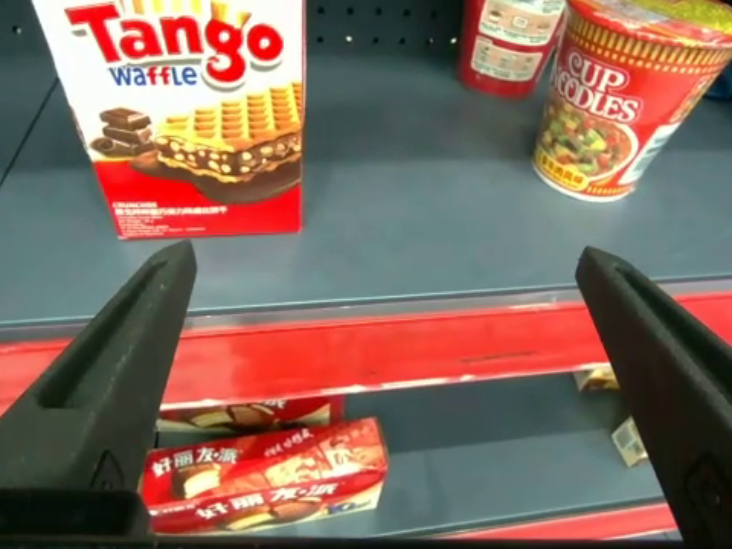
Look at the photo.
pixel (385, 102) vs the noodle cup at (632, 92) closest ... The noodle cup at (632, 92).
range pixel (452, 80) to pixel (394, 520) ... 20.7 inches.
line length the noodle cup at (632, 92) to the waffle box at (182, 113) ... 9.3 inches.
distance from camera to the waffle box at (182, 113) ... 9.0 inches.
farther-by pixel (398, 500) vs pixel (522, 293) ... 15.0 inches.
